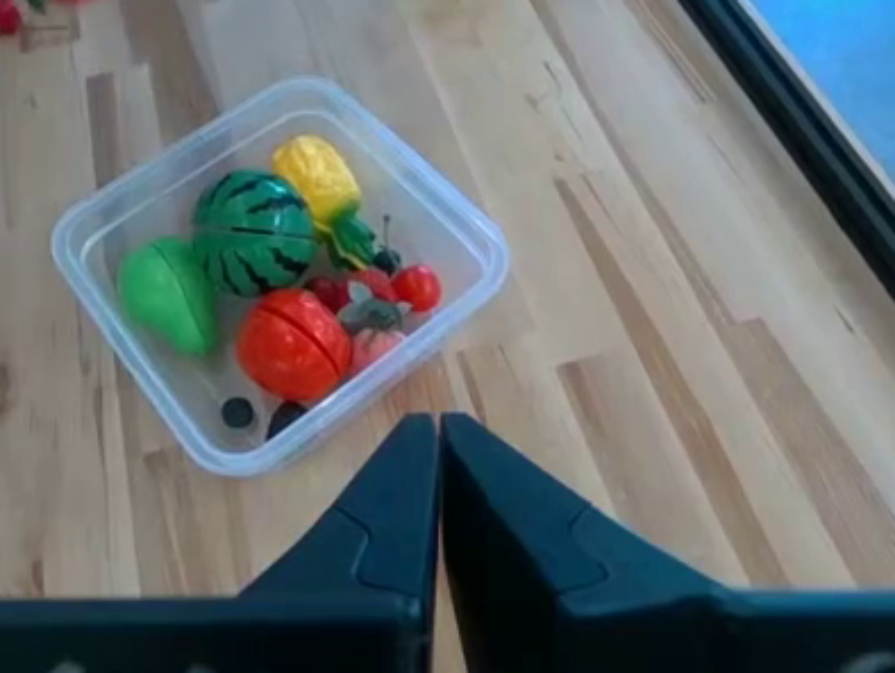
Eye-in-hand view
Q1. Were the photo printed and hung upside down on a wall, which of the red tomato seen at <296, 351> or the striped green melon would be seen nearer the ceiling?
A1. the red tomato

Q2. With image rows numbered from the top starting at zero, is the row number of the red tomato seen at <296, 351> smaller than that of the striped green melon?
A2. no

